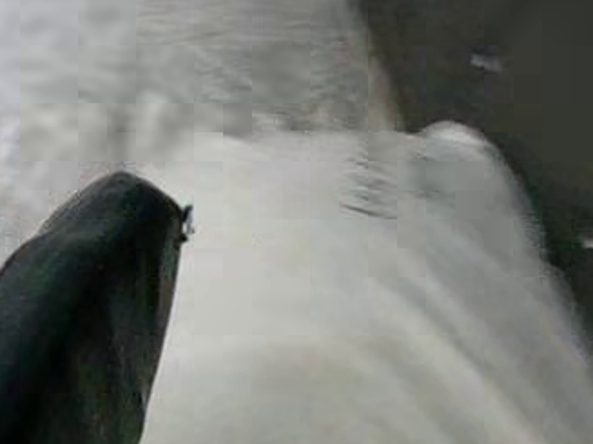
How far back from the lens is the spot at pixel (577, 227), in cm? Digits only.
50.5
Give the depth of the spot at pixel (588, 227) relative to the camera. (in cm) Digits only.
49.3
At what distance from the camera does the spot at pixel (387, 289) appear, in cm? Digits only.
40.2
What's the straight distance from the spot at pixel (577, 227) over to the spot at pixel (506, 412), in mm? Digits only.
207
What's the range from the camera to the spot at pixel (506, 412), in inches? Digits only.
13.6
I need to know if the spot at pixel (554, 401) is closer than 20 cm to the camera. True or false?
False.
